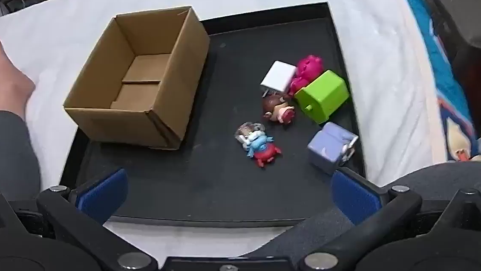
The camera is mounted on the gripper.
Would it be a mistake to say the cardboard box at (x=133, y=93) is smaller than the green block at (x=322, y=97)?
Yes
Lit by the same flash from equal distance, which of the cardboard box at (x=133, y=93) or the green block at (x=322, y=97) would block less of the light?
The green block
